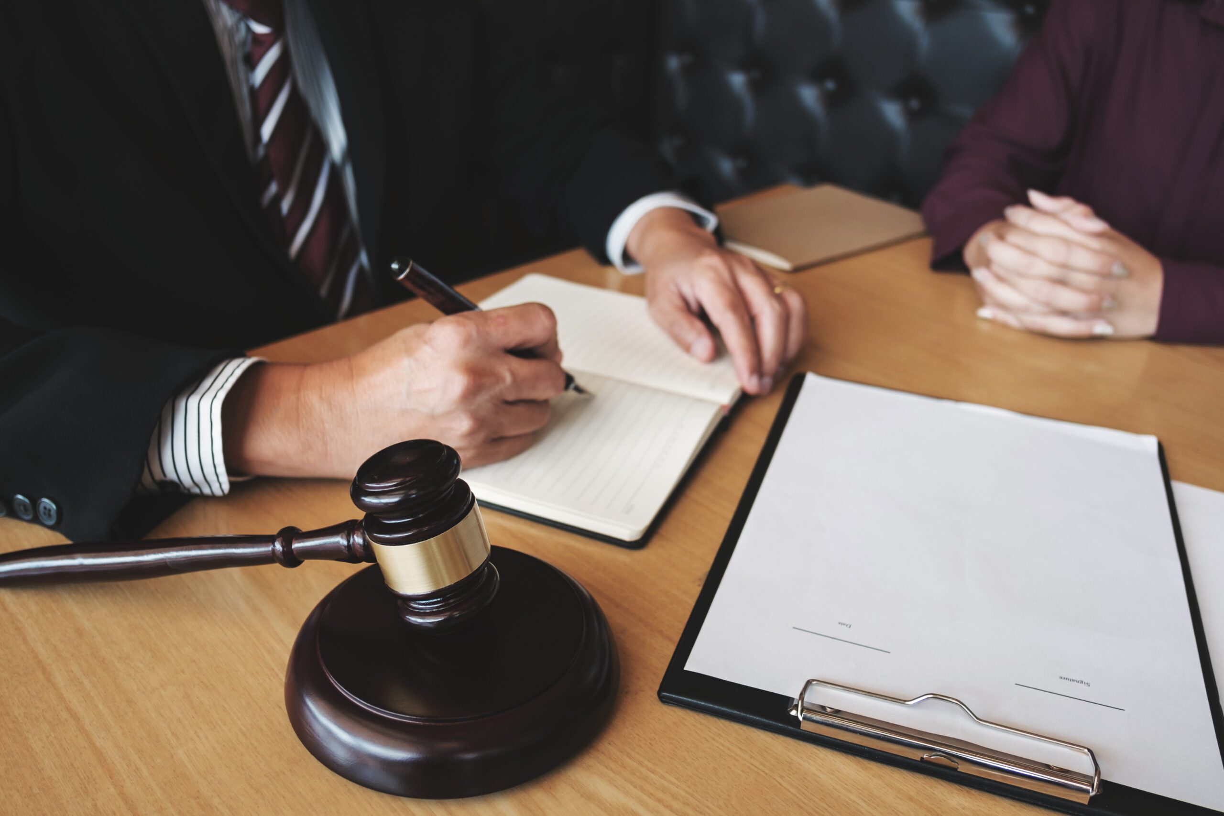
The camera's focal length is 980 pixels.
(1) Please determine how far apart the wooden sound block at 452,684 and the metal clip on clipboard at 947,746 are. Answer in millimeters. No need to be exact. Just the number.
Solution: 178
(2) What's the straight distance from the tan folder on desk at 815,226 over to the open notebook at 615,423, in millimeters? No need to be exact. Just the number.
Solution: 378
(3) Compute the norm of the vector from the point at 410,168 to the pen at 449,302. Answer in millimeters. No need to be exact. Just the number.
Solution: 378
(4) Of the two, the point at 410,168 and the wooden sound block, which is closest to the camera?
Solution: wooden sound block
(5) The pen at 449,302 is how far from the camera, in millimeters? No need to be exact. Just the number.
Solution: 511
(6) Tell me the distance from the viewpoint to the metal clip on clipboard. Answer in millimeters. No need to be exact. Just the number.
Solution: 348
(7) Out of the open notebook and the tan folder on desk, which one is the farther away?
Solution: tan folder on desk
